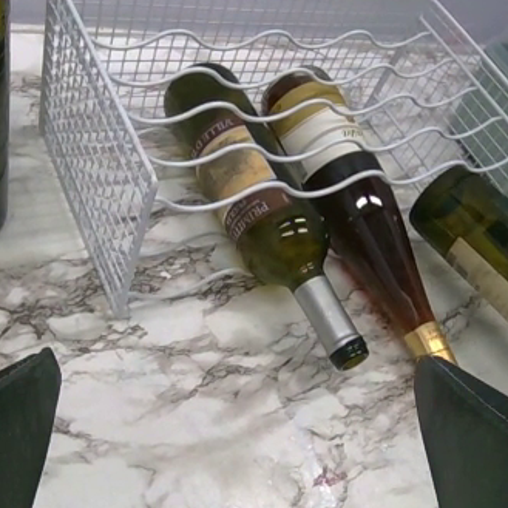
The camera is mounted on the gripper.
[request] Were the gold cap at column 428, row 340 exchanged with an item placed at the very middle of the picture, in which direction, left or right, would the item be carried?
[reply] Right.
[request] Pushing it away from the image centre, which direction does the gold cap at column 428, row 340 go: right or left?
[reply] Right.
